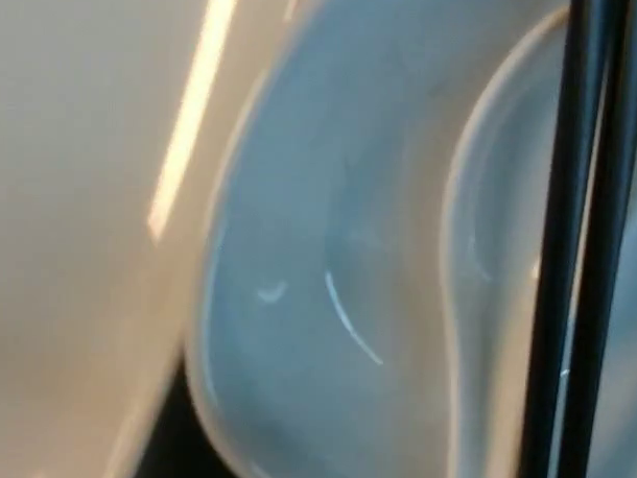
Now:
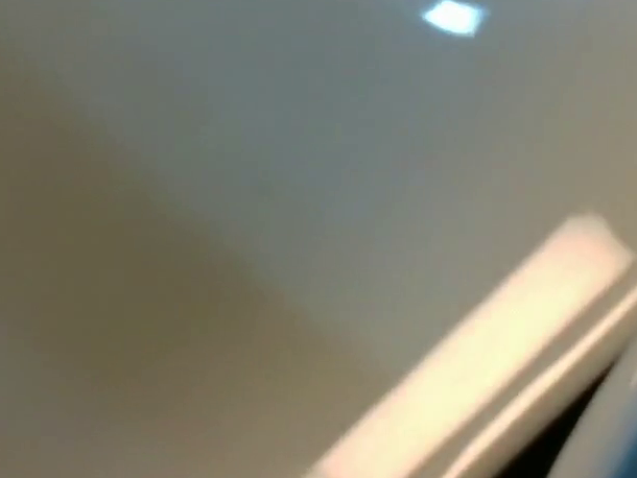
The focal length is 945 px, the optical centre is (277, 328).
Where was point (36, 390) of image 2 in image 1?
[29, 315]
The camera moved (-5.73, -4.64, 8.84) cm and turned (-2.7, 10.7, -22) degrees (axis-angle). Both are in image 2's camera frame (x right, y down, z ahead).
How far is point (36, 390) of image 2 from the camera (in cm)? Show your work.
Same point in image 1: (29, 315)
Lens distortion: small
With the camera's turn undone = (29, 315) rotated by (2.7, -10.7, 22) degrees = (-135, 135)
Shift in y = 135 − 390 = -255 px
Pixels from centre = 135 − 328 = -193 px
Depth = (focal length × move down − pixels from centre × move ahead) ÷ shift = (945 × (-4.64) − (-193) × 8.84) ÷ (-255) = (-4384.8 − (-1706.12)) ÷ (-255) = -2678.68 ÷ (-255) = 10.5 cm
